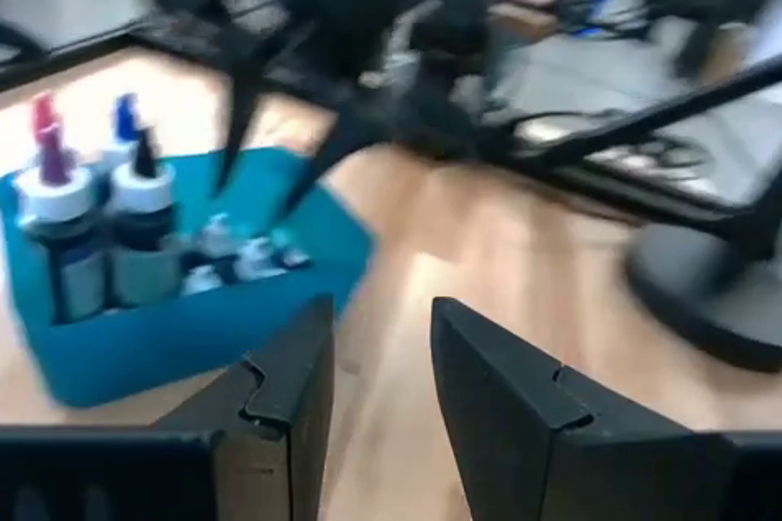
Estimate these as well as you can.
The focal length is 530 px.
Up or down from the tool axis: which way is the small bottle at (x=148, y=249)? down
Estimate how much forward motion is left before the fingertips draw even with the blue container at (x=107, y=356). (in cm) 10.5cm
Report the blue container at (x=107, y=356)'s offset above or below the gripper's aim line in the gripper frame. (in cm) 7.8cm down
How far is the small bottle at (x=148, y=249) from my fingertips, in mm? 187mm
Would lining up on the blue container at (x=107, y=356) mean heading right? no
